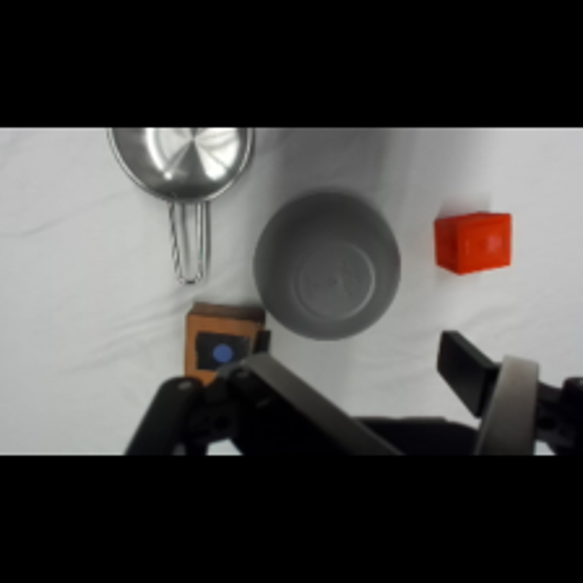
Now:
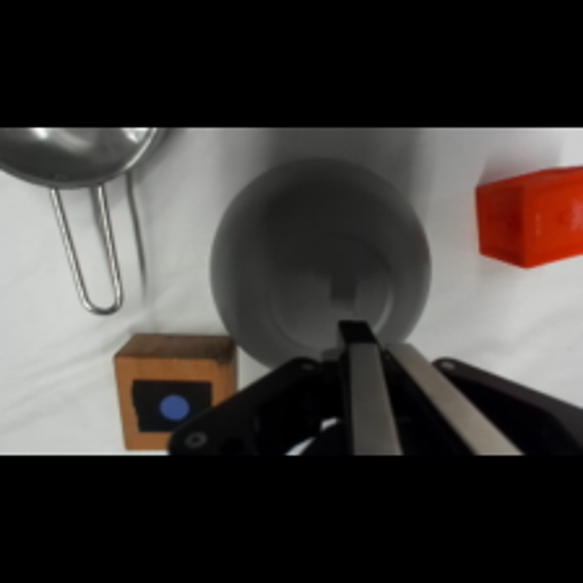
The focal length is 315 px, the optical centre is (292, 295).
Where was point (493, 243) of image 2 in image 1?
[443, 258]
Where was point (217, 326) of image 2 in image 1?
[254, 300]
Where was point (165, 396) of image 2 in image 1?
[217, 345]
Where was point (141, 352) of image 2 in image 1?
[205, 313]
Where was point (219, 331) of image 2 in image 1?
[256, 304]
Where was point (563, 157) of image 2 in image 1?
[492, 206]
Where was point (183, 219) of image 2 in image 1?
[239, 227]
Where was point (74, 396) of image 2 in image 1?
[147, 345]
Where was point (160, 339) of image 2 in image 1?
[214, 307]
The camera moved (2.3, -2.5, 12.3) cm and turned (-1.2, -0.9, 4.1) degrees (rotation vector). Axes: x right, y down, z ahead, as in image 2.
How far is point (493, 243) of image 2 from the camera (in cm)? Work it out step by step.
In image 1: (443, 258)
Lens distortion: small
Without the rotation = (443, 258) rotated by (1.2, 0.9, -4.1) degrees = (446, 240)
Parallax in x = 446 - 493 = -47 px
Pixels from centre = 446 - 292 = 154 px
Depth = (focal length * move right - pixels from centre * move ahead) / parallax = (315 * 2.3 - 154 * 12.3) / (-47) = (724.5 - 1894.2) / (-47) = -1169.7 / (-47) = 24.9 cm
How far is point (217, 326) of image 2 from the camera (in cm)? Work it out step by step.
In image 1: (254, 300)
Lens distortion: small
Without the rotation = (254, 300) rotated by (1.2, 0.9, -4.1) degrees = (259, 296)
Parallax in x = 259 - 217 = 42 px
Pixels from centre = 259 - 292 = -33 px
Depth = (focal length * move right - pixels from centre * move ahead) / parallax = (315 * 2.3 - (-33) * 12.3) / 42 = (724.5 - (-405.9)) / 42 = 1130.4 / 42 = 26.9 cm
